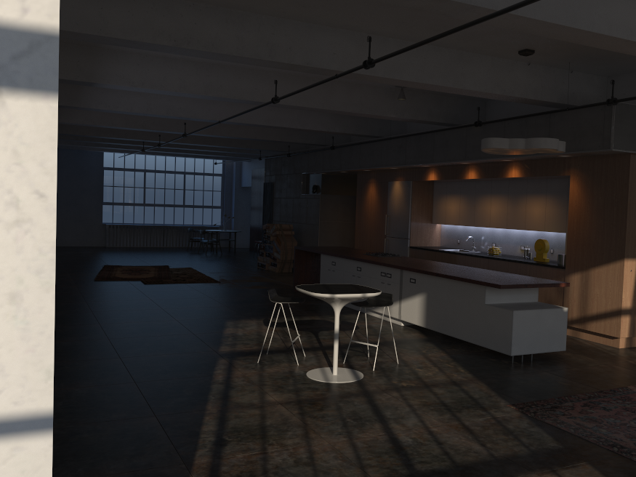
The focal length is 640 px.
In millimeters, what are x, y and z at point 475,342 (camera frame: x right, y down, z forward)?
(2055, 1358, 8266)

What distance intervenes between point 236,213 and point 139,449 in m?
22.0

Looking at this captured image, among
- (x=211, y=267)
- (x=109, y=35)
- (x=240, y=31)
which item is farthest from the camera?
(x=211, y=267)

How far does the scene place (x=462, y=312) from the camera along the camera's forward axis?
8.53m

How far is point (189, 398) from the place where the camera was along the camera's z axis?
609 centimetres

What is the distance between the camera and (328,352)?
8.10m

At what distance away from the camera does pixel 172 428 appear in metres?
5.27

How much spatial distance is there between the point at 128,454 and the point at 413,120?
852 cm

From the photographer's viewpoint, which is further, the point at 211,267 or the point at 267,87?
the point at 211,267

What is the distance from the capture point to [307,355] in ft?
25.8

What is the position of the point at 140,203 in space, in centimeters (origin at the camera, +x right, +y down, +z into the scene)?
(-686, -137, 2550)

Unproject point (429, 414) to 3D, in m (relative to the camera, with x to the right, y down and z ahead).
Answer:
(1.00, 1.58, 5.71)

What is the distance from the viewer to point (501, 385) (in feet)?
22.0

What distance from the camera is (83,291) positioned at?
12.9 metres

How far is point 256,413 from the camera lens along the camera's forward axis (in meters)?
5.68

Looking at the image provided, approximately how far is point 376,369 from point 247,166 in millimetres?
19260

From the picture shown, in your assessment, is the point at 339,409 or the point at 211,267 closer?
the point at 339,409

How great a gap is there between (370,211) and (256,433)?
34.4 ft

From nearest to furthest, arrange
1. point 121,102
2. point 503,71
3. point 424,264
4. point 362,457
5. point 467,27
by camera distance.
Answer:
point 362,457, point 467,27, point 503,71, point 424,264, point 121,102

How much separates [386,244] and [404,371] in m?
7.42

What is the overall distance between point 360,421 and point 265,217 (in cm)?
1527

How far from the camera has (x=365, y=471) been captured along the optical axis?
446cm

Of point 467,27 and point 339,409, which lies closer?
point 467,27
